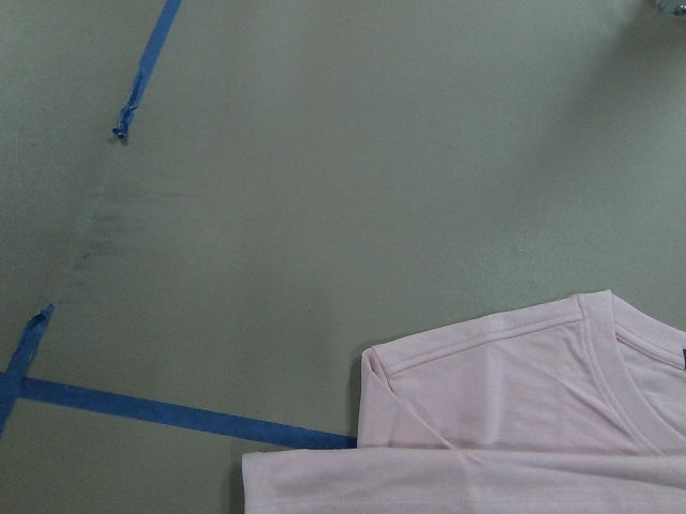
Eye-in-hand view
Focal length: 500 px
Q: Measure the straight-line distance from pixel (444,163) to pixel (408,413). (Unit: centimetres) Roughly is fine. Number only.
A: 16
Q: Using depth, how far is pixel (117,159) from pixel (25,259) in centimetres? Roughly is fine. Number only.
A: 8
Q: quick q: pixel (117,159) farther from cam than pixel (286,48)? (Y/N)
A: N
Q: is pixel (444,163) further away than 20 centimeters from cam
(Y/N)
A: Y
